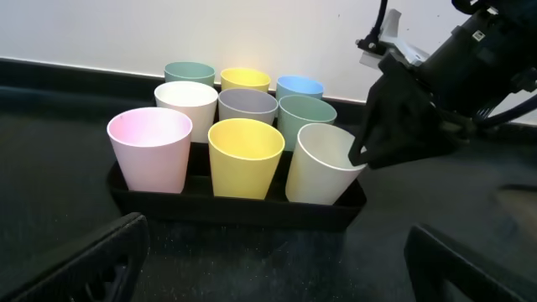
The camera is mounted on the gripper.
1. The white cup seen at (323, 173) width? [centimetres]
6.5 cm
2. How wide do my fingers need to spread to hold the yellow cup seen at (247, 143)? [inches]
2.5 in
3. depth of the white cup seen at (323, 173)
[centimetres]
About 25.4 cm from the camera.
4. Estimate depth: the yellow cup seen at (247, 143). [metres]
It's 0.299 m away.
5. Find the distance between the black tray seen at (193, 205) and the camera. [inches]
10.2 in or so.
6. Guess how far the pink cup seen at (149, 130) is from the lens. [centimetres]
Looks like 28.3 cm.
